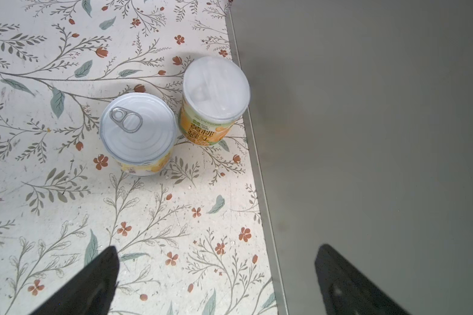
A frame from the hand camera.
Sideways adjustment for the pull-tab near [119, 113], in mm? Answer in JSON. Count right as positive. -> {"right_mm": -98}
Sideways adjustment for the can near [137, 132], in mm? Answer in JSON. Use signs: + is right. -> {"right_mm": -79}
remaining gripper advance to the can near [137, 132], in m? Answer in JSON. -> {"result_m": 0.129}
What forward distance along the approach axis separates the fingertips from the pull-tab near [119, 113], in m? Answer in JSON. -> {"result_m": 0.139}
